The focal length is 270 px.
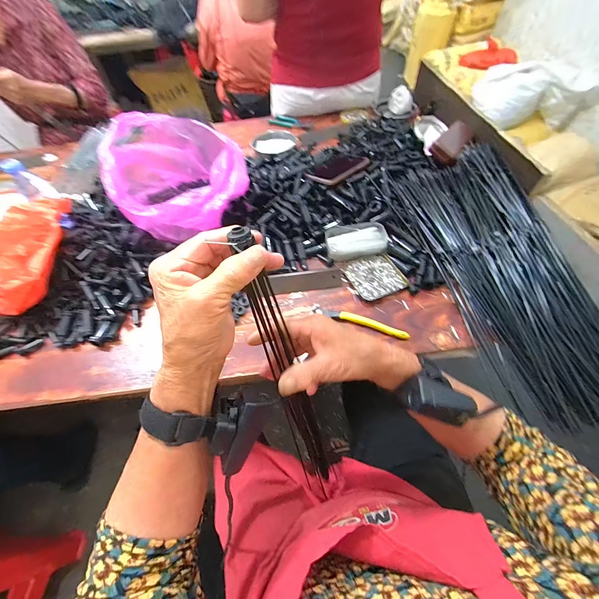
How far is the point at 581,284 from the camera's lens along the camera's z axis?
43.5 cm

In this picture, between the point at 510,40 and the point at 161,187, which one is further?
the point at 510,40

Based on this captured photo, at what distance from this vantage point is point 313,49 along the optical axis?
2.664 feet

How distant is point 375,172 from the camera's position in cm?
62.6

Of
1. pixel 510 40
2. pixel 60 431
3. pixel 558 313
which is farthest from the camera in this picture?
pixel 510 40

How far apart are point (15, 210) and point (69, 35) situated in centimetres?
86.5

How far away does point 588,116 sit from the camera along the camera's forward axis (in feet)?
4.413

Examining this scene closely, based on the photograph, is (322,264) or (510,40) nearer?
(322,264)

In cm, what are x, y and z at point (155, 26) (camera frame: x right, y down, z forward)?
(-80.9, -153.0, 153.0)

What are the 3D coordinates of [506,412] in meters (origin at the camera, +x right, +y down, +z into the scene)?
(0.227, 0.124, 0.299)

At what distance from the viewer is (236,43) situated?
1.205m

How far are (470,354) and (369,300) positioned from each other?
18.2 centimetres

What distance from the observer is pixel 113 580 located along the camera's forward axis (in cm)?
20.3

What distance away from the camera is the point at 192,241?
0.720 feet

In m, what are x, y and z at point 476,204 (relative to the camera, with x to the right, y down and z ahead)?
(0.350, -0.187, 0.539)

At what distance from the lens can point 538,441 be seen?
11.15 inches

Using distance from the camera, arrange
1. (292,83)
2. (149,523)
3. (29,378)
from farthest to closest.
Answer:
(292,83) > (29,378) > (149,523)

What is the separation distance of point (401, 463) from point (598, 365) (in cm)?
32.9

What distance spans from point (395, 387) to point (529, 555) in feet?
0.488

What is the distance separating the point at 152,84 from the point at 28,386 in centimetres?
225.0

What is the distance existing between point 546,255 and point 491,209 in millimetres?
125

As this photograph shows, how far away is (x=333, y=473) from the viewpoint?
0.536 meters

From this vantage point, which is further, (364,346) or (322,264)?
(322,264)
